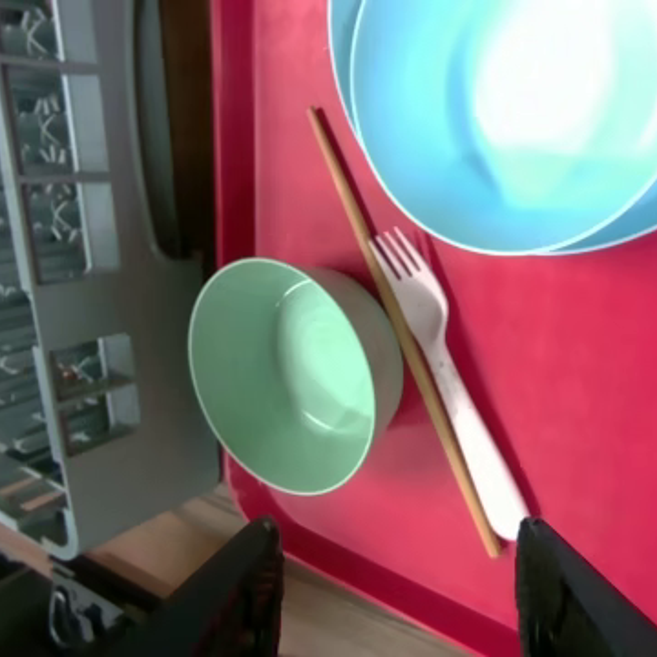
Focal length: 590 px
For alignment with the pale blue bowl near (x=522, y=103), the direction of travel is right.
The axial distance from the jaws to the thin wooden stick near (x=413, y=356) is 7.2 inches.
The pale blue bowl near (x=522, y=103) lies ahead of the gripper tips, along the gripper axis, by 7.1 inches.
